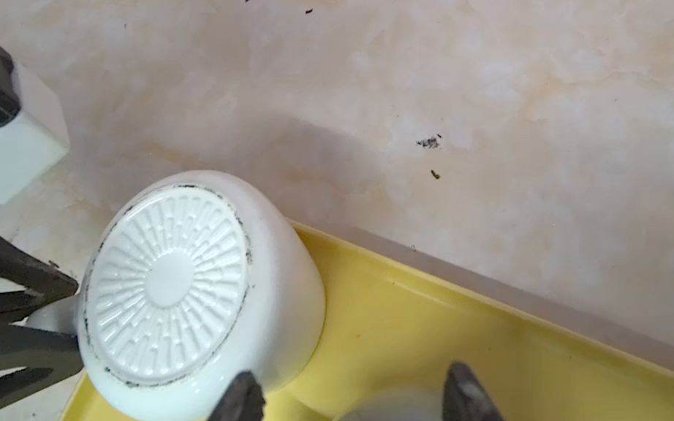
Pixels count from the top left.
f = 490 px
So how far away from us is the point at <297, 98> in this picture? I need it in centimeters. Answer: It's about 32.2 centimeters away.
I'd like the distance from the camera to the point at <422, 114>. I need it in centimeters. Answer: Approximately 29.4 centimeters.
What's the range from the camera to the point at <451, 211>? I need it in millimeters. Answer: I'd estimate 273 millimeters.
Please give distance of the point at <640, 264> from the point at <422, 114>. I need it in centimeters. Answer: I'd say 13.4 centimeters.
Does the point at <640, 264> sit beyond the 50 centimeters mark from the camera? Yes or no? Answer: no
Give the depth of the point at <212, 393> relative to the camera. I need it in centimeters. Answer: 20.1 centimeters from the camera.
